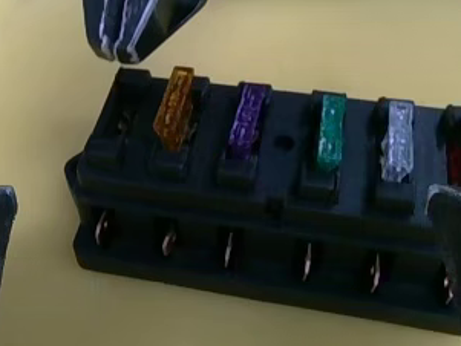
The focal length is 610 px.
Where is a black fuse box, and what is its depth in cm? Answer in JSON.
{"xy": [264, 227], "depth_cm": 13.5}
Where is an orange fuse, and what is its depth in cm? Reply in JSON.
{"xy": [172, 121], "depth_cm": 14.1}
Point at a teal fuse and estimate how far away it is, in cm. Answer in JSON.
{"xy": [333, 104], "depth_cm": 14.3}
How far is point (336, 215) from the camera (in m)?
0.130
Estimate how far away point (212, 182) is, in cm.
13.6
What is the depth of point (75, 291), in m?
0.152
